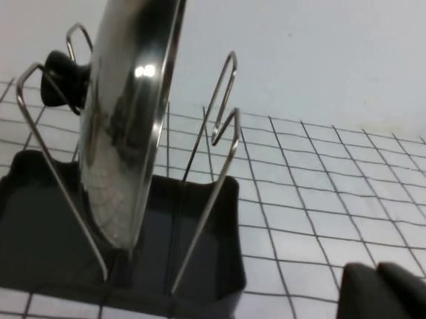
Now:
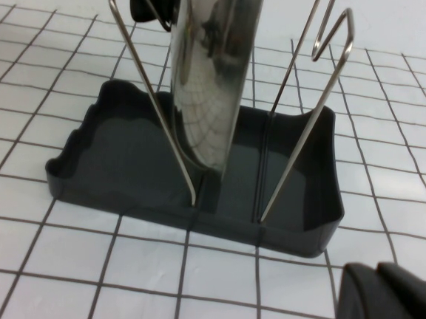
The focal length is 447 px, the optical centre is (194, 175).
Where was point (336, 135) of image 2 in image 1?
[243, 201]
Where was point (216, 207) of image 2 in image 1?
[130, 279]
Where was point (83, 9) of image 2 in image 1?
[0, 73]
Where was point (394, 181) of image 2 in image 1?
[294, 244]
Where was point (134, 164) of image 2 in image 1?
[48, 237]
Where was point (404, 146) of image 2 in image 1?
[303, 210]
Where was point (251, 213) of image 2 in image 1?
[165, 283]
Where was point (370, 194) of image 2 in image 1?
[273, 258]
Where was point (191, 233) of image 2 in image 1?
[104, 309]
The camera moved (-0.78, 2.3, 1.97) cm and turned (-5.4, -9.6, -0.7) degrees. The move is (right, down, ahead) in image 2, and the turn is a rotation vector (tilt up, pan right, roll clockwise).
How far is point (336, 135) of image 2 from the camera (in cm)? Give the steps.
In image 1: (243, 201)
Lens distortion: small
With the camera's turn undone = (243, 201) rotated by (5.4, 9.6, 0.7) degrees = (321, 160)
Parallax in y = 160 − 135 = 25 px
Pixels from centre = 160 − 175 = -15 px
Depth = (focal length × move down − pixels from centre × move ahead) / parallax = (447 × 2.3 − (-15) × 1.97) / 25 = (1028.1 − (-29.55)) / 25 = 1057.65 / 25 = 42.3 cm
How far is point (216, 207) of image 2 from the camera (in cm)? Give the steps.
In image 1: (130, 279)
Lens distortion: small
With the camera's turn undone = (130, 279) rotated by (5.4, 9.6, 0.7) degrees = (205, 234)
Parallax in y = 234 − 207 = 27 px
Pixels from centre = 234 − 175 = 59 px
Depth = (focal length × move down − pixels from centre × move ahead) / parallax = (447 × 2.3 − 59 × 1.97) / 27 = (1028.1 − 116.23) / 27 = 911.87 / 27 = 33.8 cm
